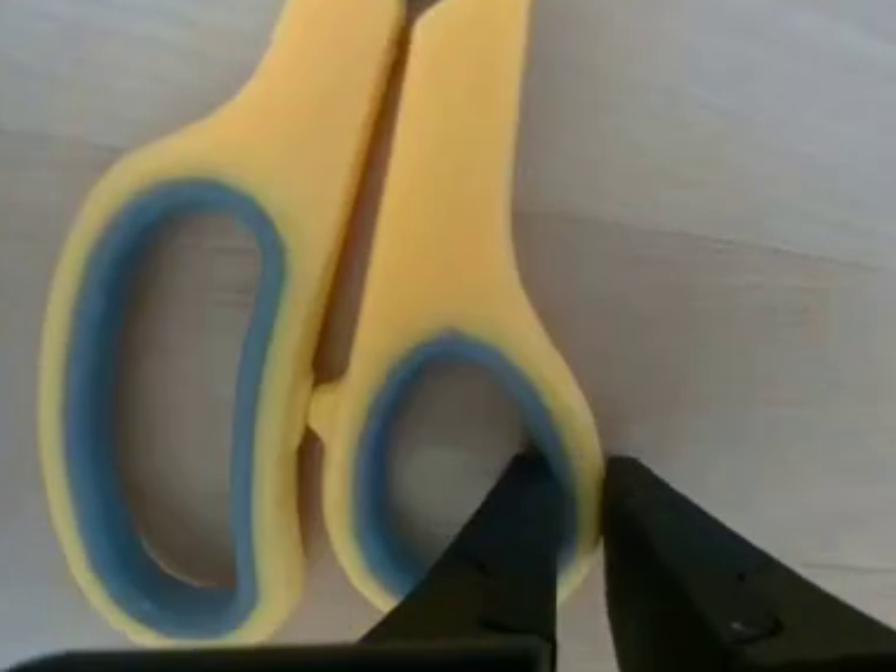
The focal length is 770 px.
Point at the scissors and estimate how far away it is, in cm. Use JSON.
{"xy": [260, 163], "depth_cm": 8.6}
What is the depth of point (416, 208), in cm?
8.9
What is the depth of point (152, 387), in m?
0.103
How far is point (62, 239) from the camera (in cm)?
9.7
